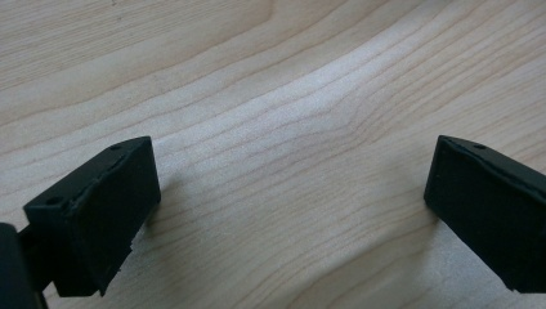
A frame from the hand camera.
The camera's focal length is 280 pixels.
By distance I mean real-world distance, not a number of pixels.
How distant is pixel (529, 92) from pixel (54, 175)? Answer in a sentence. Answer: I get 19.2 centimeters.
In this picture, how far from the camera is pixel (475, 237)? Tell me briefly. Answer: About 7.2 centimeters from the camera.
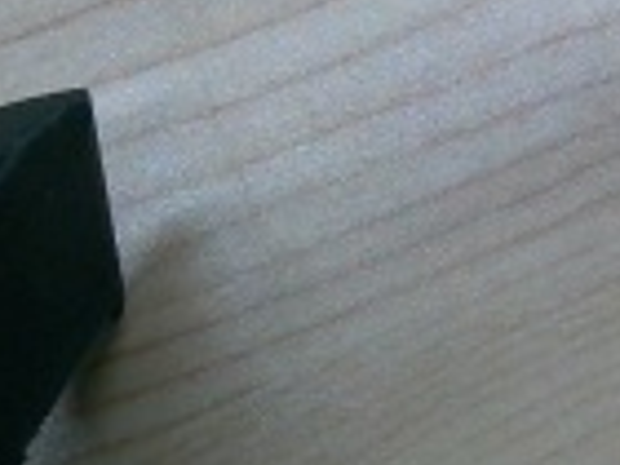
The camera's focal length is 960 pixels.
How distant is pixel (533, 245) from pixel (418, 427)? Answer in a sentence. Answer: I get 2.2 centimeters.
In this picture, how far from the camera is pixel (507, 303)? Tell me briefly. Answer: About 9.8 centimeters from the camera.
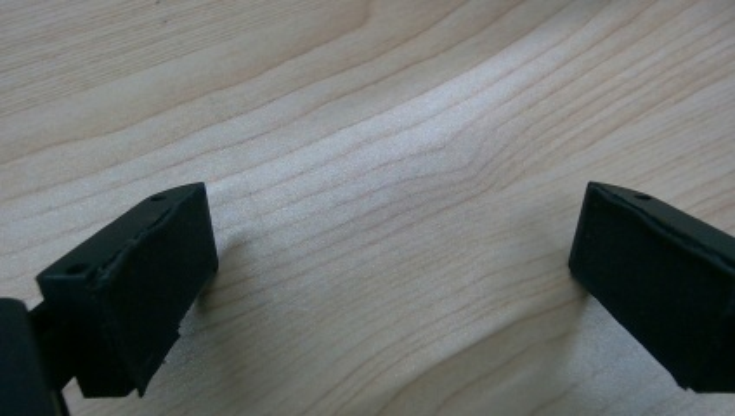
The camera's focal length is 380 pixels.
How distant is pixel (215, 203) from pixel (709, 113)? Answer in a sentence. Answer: I get 15.5 centimeters.
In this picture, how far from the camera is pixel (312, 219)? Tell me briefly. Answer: About 10.4 centimeters from the camera.
